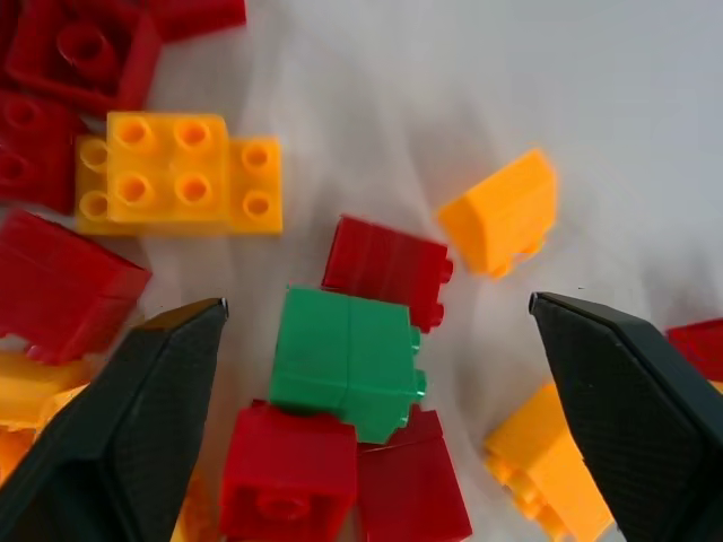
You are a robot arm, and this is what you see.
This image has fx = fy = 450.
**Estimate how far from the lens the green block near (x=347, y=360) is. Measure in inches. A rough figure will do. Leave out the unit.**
4

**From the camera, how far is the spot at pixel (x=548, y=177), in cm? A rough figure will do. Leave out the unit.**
13

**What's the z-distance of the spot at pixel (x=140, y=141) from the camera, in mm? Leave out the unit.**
106

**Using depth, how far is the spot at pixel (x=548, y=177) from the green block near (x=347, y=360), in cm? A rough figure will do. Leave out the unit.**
8

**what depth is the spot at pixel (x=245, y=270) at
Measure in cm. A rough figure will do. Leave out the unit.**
13

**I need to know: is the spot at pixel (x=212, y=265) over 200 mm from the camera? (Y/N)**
N

